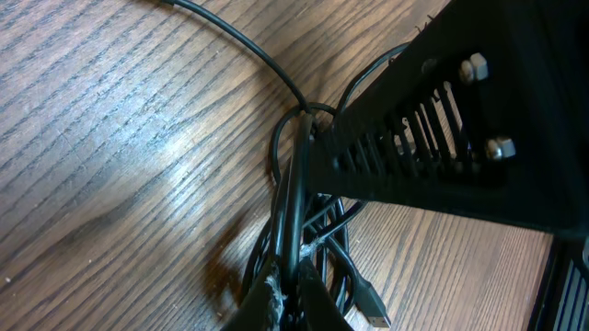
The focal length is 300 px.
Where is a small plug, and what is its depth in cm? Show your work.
Location: (369, 302)
Edge pixels: (361, 311), (380, 298)
Size in the image = √((380 - 361)² + (311 - 298)²) = 23 px
True size ≈ 1.5 cm
Distance from the camera = focal length × true size / size in the image = 300 × 1.5 / 23 = 19.6 cm
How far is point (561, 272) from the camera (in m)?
0.321
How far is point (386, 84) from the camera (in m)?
0.089
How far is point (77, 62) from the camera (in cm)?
13.1
